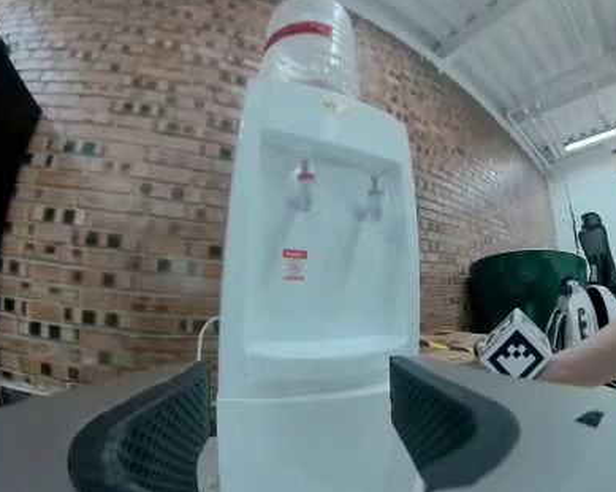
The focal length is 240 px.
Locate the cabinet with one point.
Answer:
(315,473)

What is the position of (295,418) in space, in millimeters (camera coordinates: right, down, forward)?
(-15, 214, 258)

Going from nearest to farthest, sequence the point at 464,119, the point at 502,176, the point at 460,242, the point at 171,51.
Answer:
the point at 171,51 → the point at 460,242 → the point at 464,119 → the point at 502,176

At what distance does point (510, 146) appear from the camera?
7.759 ft

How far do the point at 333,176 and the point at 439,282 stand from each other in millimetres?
1177

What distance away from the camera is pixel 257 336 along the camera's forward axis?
0.28 meters

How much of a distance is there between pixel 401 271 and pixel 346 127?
24.2 cm

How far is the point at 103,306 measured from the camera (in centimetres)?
57.7

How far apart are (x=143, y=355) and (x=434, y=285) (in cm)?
135.6

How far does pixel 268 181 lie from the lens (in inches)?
12.40

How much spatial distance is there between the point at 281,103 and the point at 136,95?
765mm

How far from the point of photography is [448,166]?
146.3cm

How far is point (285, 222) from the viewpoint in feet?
1.06

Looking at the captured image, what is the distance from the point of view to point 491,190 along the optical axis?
1.78 metres

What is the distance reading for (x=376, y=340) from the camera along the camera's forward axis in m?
0.33

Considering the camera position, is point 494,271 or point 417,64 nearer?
point 494,271

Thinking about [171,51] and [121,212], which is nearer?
[121,212]

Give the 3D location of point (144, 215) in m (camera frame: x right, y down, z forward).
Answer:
(-0.515, -0.096, 0.665)
